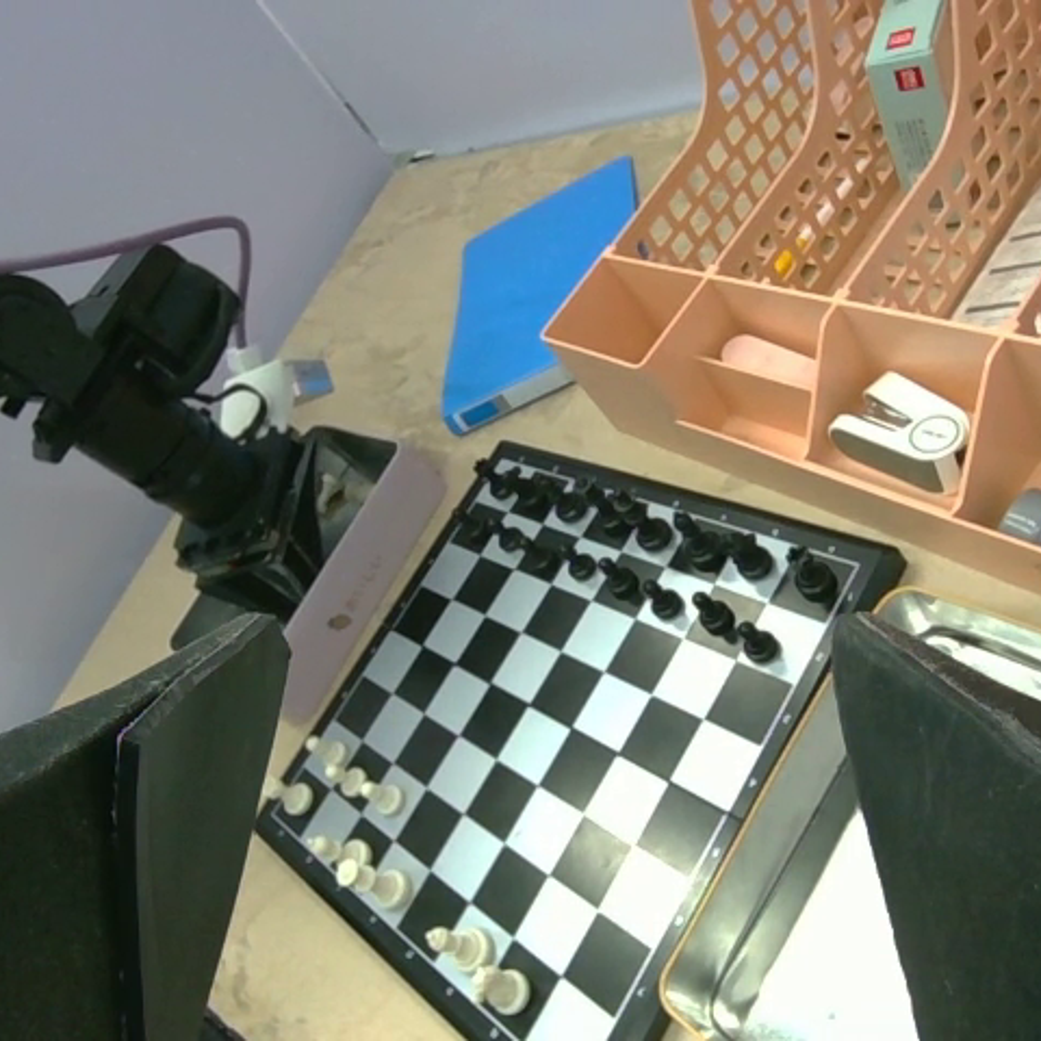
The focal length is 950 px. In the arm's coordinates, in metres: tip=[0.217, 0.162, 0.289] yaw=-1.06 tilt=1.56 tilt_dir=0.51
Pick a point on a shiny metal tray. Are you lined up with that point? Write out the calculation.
Shiny metal tray: at (781, 974)
Where the gripper would land if it went straight down: (963, 980)
Error right in the image ≈ -0.067 m
Error up in the image ≈ 0.010 m
Image right, in the arm's axes = (cos(yaw), sin(yaw)) = (cos(-1.06), sin(-1.06)) = (0.489, -0.872)
Image up, in the arm's axes = (-sin(yaw), cos(yaw)) = (0.872, 0.489)
Move = error right × image right + error up × image up = -0.067 × (0.489, -0.872) + 0.010 × (0.872, 0.489) = (-0.024, 0.063) m
New position = tip + move = (0.217, 0.162) + (-0.024, 0.063) = (0.193, 0.225) m
Distance to move = √((-0.024)² + 0.063²) = 0.067 m
Lined up (within 0.02 m)? 0.067 ≥ 0.02, so no
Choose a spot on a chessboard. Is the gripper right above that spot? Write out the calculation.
Chessboard: at (519, 786)
Where the gripper would land if it went straight down: (963, 980)
Error right in the image ≈ -0.184 m
Error up in the image ≈ 0.110 m
Image right, in the arm's axes = (cos(yaw), sin(yaw)) = (cos(-1.06), sin(-1.06)) = (0.489, -0.872)
Image up, in the arm's axes = (-sin(yaw), cos(yaw)) = (0.872, 0.489)
Move = error right × image right + error up × image up = -0.184 × (0.489, -0.872) + 0.110 × (0.872, 0.489) = (0.006, 0.214) m
New position = tip + move = (0.217, 0.162) + (0.006, 0.214) = (0.223, 0.376) m
Distance to move = √(0.006² + 0.214²) = 0.214 m
Lined up (within 0.02 m)? 0.214 ≥ 0.02, so no
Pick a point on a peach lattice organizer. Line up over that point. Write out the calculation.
Peach lattice organizer: at (781, 248)
Where the gripper would land if it went straight down: (963, 980)
Error right in the image ≈ 0.008 m (measured in the arm's xy plane; from this camera angle, the point appears left of the landing spot)
Error up in the image ≈ 0.356 m
Image right, in the arm's axes = (cos(yaw), sin(yaw)) = (cos(-1.06), sin(-1.06)) = (0.489, -0.872)
Image up, in the arm's axes = (-sin(yaw), cos(yaw)) = (0.872, 0.489)
Move = error right × image right + error up × image up = 0.008 × (0.489, -0.872) + 0.356 × (0.872, 0.489) = (0.314, 0.167) m
New position = tip + move = (0.217, 0.162) + (0.314, 0.167) = (0.531, 0.329) m
Distance to move = √(0.314² + 0.167²) = 0.356 m
Lined up before moving (within 0.02 m)? 0.356 ≥ 0.02, so no
